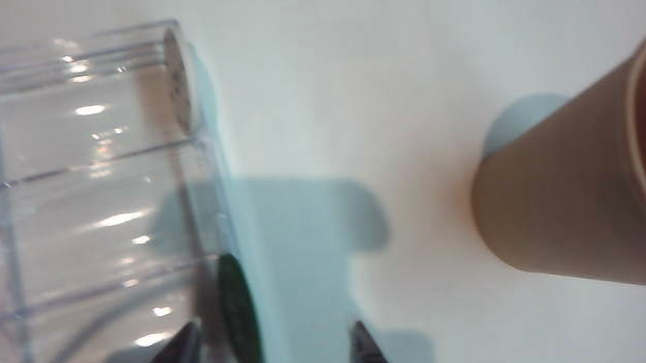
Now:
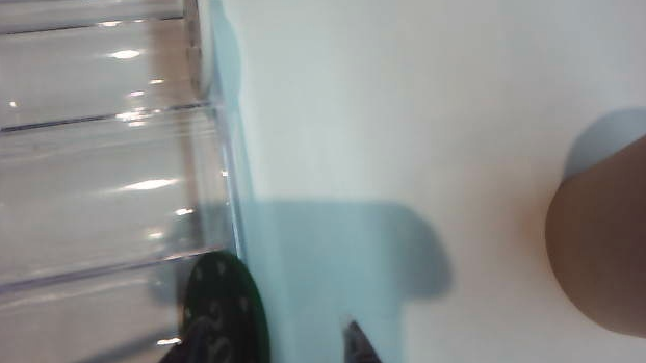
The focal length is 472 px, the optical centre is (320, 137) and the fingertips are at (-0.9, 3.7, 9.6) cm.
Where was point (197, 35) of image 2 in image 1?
[183, 88]
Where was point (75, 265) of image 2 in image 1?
[97, 282]
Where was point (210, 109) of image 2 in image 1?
[198, 143]
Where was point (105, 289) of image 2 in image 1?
[125, 298]
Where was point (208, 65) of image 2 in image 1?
[196, 111]
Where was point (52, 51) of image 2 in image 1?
[51, 107]
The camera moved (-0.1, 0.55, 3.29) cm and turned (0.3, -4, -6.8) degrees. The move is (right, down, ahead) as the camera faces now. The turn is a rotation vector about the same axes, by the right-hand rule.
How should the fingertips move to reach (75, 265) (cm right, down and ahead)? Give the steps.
In image 1: (97, 282)
Lens distortion: small
Corrected for the turn = (97, 282) rotated by (-0.3, 4, 6.8) degrees = (121, 255)
Shift in x = 121 - 75 = 46 px
Pixels from centre = 121 - 320 = -199 px
Depth = (focal length × move right - pixels from centre × move ahead) / shift = (472 × (-0.1) - (-199) × 3.29) / 46 = (-47.2 - (-654.71)) / 46 = 607.51 / 46 = 13.2 cm
Right of the camera = (x - centre x) × depth / focal length = (75 - 320) × 13.2 / 472 = -6.9 cm
Down from the camera = (y - centre y) × depth / focal length = (265 - 137) × 13.2 / 472 = 3.6 cm
Offset = (right, down, depth) - fingertips = (-6.9, 3.6, 13.2) - (-0.9, 3.7, 9.6) = (-6.0, -0.1, 3.6) cm
Between the fingers? no
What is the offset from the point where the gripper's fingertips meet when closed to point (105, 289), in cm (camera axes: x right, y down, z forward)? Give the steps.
In image 1: (125, 298)
Lens distortion: small
Corrected for the turn = (125, 298) rotated by (-0.3, 4, 6.8) degrees = (145, 275)
Shift in x = 145 - 105 = 40 px
Pixels from centre = 145 - 320 = -175 px
Depth = (focal length × move right - pixels from centre × move ahead) / shift = (472 × (-0.1) - (-175) × 3.29) / 40 = (-47.2 - (-575.75)) / 40 = 528.55 / 40 = 13.2 cm
Right of the camera = (x - centre x) × depth / focal length = (105 - 320) × 13.2 / 472 = -6.0 cm
Down from the camera = (y - centre y) × depth / focal length = (289 - 137) × 13.2 / 472 = 4.3 cm
Offset = (right, down, depth) - fingertips = (-6.0, 4.3, 13.2) - (-0.9, 3.7, 9.6) = (-5.1, 0.6, 3.6) cm
Between the fingers? no
